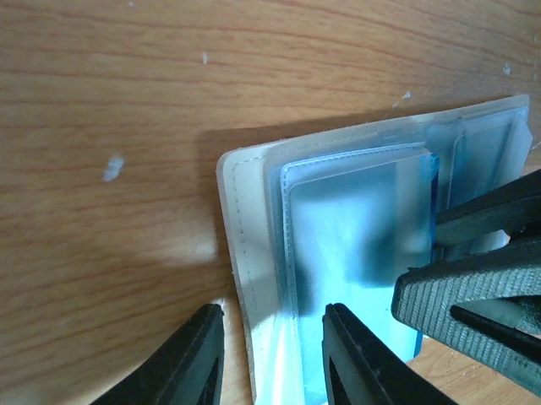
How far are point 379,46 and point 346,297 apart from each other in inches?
3.24

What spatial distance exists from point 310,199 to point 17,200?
68 mm

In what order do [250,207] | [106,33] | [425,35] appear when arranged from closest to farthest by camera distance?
[106,33] → [250,207] → [425,35]

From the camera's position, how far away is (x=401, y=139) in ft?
0.38

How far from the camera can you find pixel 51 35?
64 mm

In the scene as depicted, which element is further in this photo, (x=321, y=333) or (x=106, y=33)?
(x=321, y=333)

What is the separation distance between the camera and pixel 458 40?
12.6cm

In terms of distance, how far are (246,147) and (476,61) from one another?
110mm

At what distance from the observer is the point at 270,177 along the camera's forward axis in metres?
0.09

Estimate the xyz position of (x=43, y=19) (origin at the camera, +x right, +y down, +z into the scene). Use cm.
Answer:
(-4.3, -3.6, 6.3)

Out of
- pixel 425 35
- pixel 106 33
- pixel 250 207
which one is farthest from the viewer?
pixel 425 35

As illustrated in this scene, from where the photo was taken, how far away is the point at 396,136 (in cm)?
11.4

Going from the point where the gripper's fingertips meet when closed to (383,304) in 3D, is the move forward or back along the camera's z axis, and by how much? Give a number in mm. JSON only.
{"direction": "forward", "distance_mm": 23}

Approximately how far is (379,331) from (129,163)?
102 mm

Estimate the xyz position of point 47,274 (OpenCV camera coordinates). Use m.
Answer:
(-0.050, 0.016, 0.074)

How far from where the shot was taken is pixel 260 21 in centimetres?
8.5

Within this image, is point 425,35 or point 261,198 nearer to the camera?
point 261,198

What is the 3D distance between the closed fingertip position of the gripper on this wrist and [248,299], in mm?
10

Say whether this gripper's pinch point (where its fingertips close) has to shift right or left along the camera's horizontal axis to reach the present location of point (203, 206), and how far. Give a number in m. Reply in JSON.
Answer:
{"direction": "left", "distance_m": 0.019}

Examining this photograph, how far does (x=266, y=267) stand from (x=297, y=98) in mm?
50

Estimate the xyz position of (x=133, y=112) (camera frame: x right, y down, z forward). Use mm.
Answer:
(-30, -21, 75)

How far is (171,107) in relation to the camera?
0.259 ft

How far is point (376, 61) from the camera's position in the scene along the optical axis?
108 mm

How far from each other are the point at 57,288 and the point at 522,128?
0.624 ft

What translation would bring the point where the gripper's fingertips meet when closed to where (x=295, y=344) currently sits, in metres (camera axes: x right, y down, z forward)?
(0.008, 0.011, 0.013)

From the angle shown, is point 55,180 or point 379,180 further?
point 379,180

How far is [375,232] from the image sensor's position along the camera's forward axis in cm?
10.7
